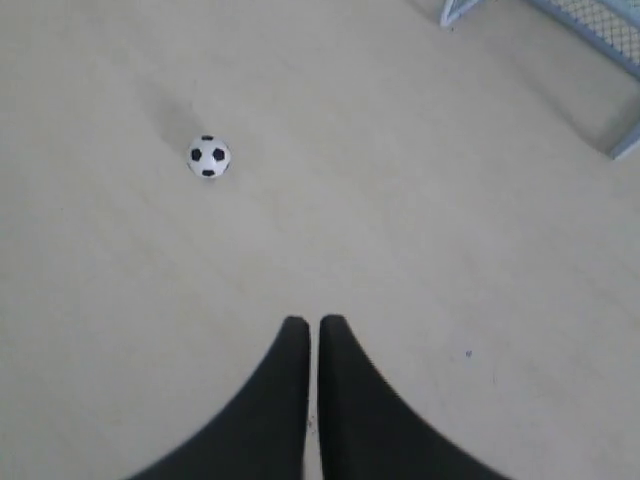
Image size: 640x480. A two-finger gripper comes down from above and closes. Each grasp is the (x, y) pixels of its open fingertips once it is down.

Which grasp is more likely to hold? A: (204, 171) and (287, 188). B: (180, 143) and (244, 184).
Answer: B

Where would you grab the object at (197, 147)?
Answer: [[181, 179], [242, 152]]

